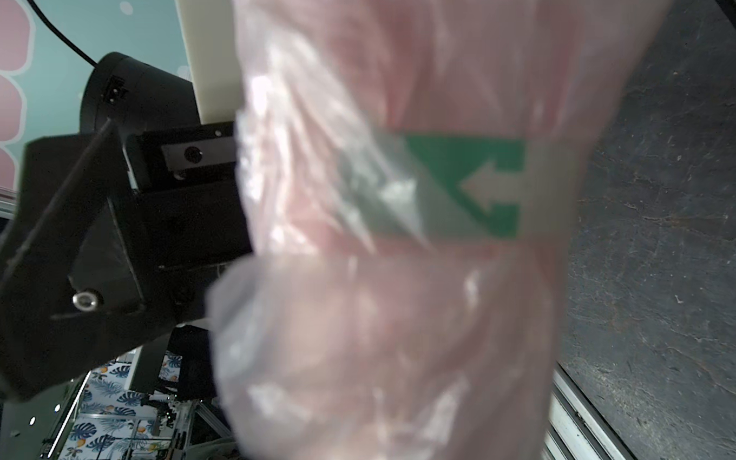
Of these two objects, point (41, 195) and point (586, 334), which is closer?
point (41, 195)

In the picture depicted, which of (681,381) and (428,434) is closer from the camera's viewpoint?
(428,434)

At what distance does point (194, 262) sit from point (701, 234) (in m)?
0.369

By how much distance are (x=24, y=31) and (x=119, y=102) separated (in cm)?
55.3

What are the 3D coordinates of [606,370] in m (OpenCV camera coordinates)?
(0.225, 0.123, 0.313)

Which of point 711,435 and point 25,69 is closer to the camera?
point 711,435

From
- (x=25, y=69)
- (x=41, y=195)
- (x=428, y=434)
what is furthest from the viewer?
(x=25, y=69)

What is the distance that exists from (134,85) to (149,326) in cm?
13.3

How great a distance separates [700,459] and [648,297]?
12.0 cm

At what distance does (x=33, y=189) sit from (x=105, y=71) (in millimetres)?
127

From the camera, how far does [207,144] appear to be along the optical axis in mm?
143

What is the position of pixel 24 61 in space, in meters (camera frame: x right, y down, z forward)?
(-0.487, -0.222, 0.587)

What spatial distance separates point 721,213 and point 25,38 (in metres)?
0.858

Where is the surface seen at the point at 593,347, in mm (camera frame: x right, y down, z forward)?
(223, 108, 331)

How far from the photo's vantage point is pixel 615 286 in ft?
1.079

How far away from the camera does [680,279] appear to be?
282 mm

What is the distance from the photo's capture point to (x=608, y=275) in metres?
0.337

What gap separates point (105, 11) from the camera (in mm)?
580

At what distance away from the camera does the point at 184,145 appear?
0.141 metres

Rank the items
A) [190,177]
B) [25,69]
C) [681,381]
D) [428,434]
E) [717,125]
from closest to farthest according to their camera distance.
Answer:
[428,434] < [190,177] < [681,381] < [717,125] < [25,69]

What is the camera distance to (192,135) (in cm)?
14.1

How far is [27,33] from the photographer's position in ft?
1.887

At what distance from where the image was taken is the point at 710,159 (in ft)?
0.942
